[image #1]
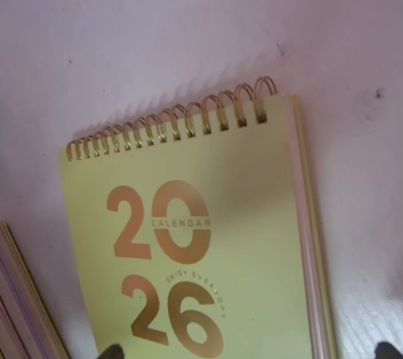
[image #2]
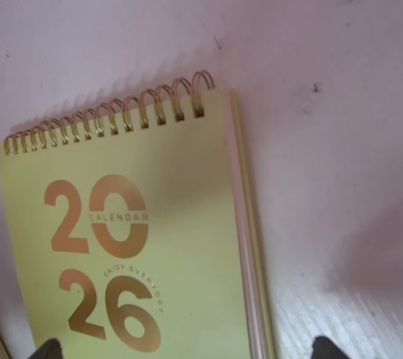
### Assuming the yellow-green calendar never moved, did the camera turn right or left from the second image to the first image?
left

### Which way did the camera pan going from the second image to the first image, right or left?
left

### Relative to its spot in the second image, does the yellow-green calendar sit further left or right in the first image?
right

